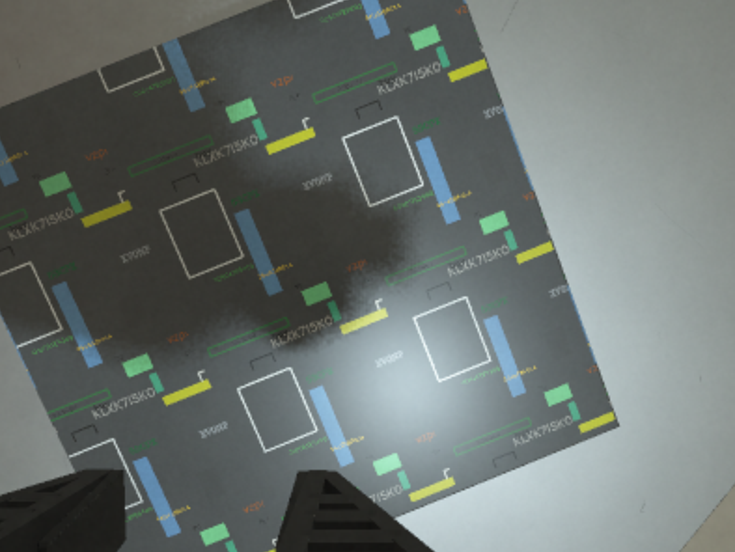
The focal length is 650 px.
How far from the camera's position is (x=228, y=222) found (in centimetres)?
17.6

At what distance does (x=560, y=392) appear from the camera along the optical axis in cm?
18.3

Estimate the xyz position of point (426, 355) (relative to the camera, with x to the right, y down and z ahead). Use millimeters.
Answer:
(17, 22, 181)

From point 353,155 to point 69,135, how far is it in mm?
75

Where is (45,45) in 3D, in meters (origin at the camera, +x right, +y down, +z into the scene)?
(-0.106, -0.076, 0.218)

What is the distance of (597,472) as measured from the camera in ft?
0.773

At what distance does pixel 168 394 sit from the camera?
0.587 ft

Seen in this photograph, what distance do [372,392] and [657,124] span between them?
0.140 meters

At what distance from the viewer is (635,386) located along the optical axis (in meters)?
0.234

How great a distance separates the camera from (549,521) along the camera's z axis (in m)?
0.237

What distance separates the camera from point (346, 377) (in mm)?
180

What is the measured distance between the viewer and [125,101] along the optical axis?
0.566 ft

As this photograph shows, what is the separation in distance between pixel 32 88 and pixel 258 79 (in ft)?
0.309
